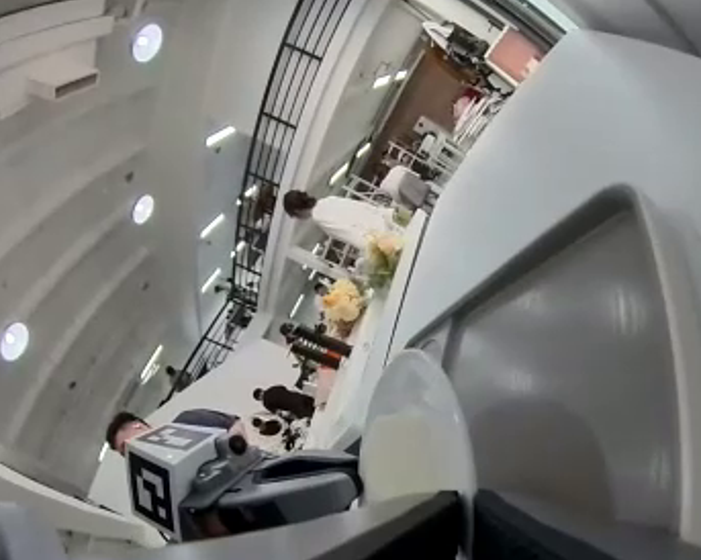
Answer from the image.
How far off is the spot at pixel (659, 442) from whoever took this picture in cm? -> 5.9
Work out whether the spot at pixel (534, 195) or the spot at pixel (507, 366) is the more distant one. -> spot at pixel (534, 195)
Along the viewing direction, how far away is the spot at pixel (426, 340) in cm? -> 33.8
State how much farther from the camera the spot at pixel (356, 420) is than the spot at pixel (675, 434). Use cm. -> 45.5
How far are the spot at pixel (534, 195) and the spot at pixel (507, 366) from each other in cm? -> 21.0
